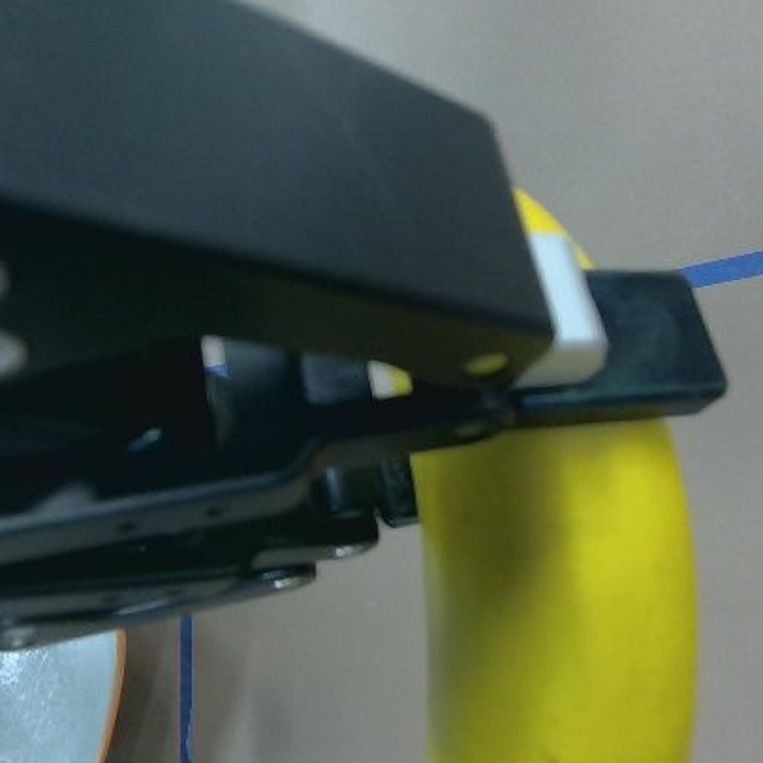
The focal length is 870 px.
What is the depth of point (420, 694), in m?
0.426
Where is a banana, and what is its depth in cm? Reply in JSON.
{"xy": [560, 581], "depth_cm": 13.4}
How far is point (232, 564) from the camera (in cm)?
15.3
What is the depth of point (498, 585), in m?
0.140
